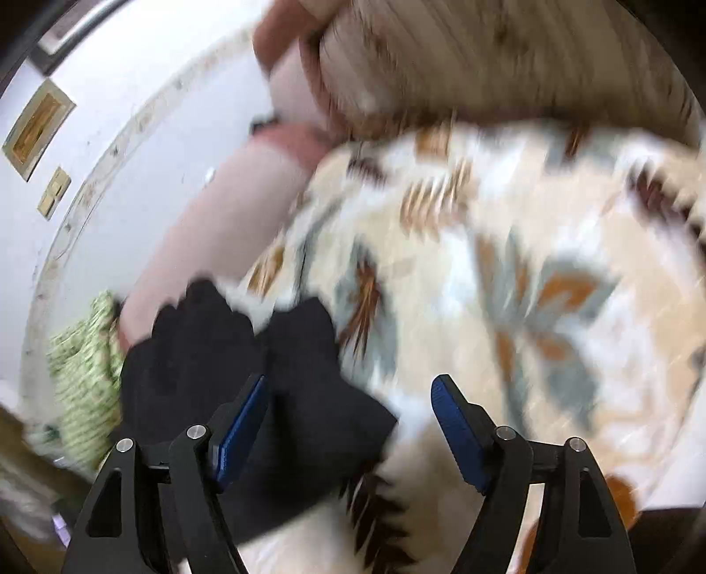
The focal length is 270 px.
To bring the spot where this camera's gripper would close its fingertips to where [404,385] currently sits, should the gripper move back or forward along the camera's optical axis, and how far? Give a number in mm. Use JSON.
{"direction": "forward", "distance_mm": 75}

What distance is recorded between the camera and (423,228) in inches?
11.47

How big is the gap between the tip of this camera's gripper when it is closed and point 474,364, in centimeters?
9.9

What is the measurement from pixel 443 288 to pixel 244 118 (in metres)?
0.897

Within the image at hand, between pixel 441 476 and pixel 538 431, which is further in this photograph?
pixel 441 476

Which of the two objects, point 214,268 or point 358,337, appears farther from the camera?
point 214,268

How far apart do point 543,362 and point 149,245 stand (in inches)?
39.34

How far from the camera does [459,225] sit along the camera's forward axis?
259 millimetres

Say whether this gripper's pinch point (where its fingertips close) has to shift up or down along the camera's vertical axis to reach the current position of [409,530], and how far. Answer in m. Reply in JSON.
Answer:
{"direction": "down", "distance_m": 0.113}

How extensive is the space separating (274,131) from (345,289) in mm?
580

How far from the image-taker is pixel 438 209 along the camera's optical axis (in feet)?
0.966

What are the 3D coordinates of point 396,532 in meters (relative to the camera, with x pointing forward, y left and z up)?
(0.134, -0.032, -0.154)

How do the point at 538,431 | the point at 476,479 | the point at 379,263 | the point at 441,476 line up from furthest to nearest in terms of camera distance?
the point at 379,263 → the point at 441,476 → the point at 538,431 → the point at 476,479

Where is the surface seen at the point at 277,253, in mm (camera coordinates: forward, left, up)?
(518, 141, 100)

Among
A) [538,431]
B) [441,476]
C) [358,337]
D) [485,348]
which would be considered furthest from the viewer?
[358,337]

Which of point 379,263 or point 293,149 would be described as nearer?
point 379,263

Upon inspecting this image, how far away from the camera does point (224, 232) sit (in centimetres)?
57.6

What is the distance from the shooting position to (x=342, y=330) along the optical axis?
0.925ft

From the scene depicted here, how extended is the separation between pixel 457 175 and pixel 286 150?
1.566ft

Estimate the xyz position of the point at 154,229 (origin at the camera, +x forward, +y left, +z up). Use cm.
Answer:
(70.1, 64.0, 24.7)

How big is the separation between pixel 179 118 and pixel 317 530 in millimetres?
1042

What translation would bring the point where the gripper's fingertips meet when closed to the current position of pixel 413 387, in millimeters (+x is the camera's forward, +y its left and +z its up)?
(69, -48, -27)

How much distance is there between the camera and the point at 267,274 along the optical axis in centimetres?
48.9

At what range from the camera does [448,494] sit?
135 millimetres

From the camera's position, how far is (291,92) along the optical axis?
593mm

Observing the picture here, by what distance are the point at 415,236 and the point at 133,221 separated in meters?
0.879

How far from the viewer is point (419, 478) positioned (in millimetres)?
153
